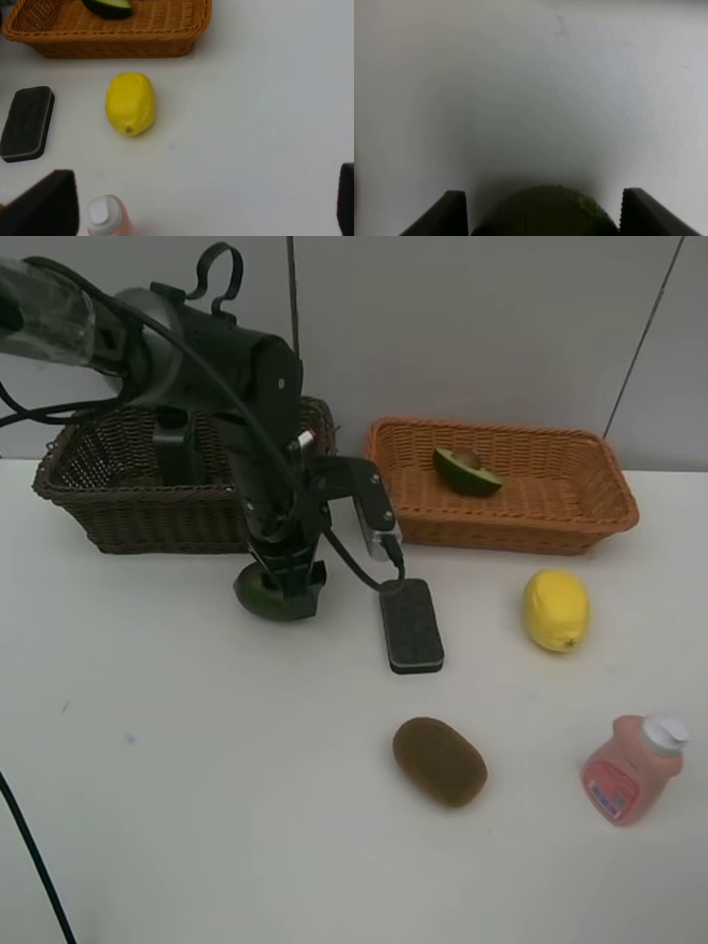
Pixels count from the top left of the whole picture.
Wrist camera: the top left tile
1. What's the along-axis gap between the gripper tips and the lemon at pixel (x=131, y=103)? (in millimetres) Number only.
287
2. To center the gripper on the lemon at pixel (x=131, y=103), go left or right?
left
